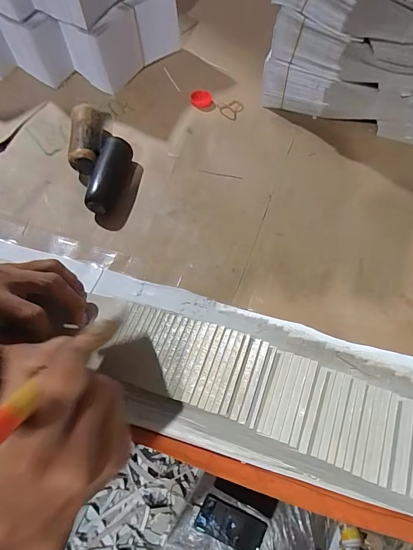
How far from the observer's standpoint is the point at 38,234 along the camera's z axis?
0.451m

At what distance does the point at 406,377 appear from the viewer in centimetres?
31.2

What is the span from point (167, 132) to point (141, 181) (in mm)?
106

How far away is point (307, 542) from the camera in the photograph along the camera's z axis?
0.721m

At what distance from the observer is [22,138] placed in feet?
1.751

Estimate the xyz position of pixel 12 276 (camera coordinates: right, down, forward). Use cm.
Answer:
(-16.9, 0.7, 32.9)

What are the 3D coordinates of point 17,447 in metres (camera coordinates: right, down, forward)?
(-0.093, 0.088, 0.171)

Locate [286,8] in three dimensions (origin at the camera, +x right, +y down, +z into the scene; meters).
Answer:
(0.104, -0.317, 0.459)

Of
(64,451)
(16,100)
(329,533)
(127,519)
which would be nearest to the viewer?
(64,451)

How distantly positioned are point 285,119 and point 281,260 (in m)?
0.259

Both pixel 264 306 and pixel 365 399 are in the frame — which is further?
pixel 264 306

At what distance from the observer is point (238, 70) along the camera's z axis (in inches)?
24.17

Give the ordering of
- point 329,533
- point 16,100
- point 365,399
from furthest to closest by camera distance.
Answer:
point 329,533 → point 16,100 → point 365,399

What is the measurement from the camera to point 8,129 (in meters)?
0.544

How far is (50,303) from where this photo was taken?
13.02 inches

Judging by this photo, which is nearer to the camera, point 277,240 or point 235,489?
point 277,240

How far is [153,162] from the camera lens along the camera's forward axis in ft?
1.645

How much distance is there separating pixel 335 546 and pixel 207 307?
2.835 ft

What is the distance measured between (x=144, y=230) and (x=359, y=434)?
32.5 centimetres

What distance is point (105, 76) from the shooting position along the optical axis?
580 mm

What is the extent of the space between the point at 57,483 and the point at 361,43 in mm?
550

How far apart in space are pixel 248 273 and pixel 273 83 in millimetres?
315
